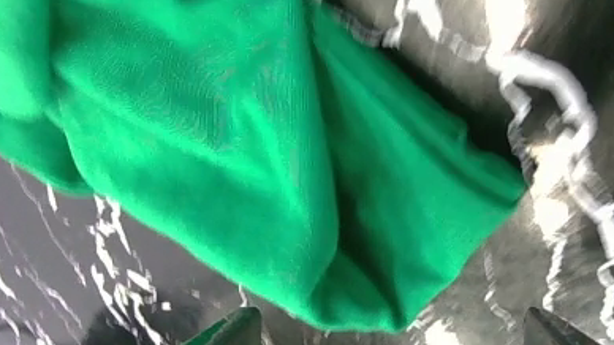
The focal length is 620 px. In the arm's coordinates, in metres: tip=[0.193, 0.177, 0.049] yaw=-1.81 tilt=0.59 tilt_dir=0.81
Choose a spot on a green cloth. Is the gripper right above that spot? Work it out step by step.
Green cloth: at (117, 40)
Going straight down, the gripper lands at: (442, 264)
Gap right in the picture: about -0.093 m
Gap up in the picture: about 0.053 m
Picture right, in the arm's axes = (cos(yaw), sin(yaw)) = (cos(-1.81), sin(-1.81)) = (-0.237, -0.972)
Picture up, in the arm's axes = (-sin(yaw), cos(yaw)) = (0.972, -0.237)
Move = gap right * picture right + gap up * picture up = -0.093 * (-0.237, -0.972) + 0.053 * (0.972, -0.237) = (0.074, 0.078) m
Goal = tip + move = (0.193, 0.177) + (0.074, 0.078) = (0.267, 0.255) m
Length of the move = sqrt(0.074^2 + 0.078^2) = 0.108 m
Lined up (within 0.02 m)? 0.108 >= 0.02, so no
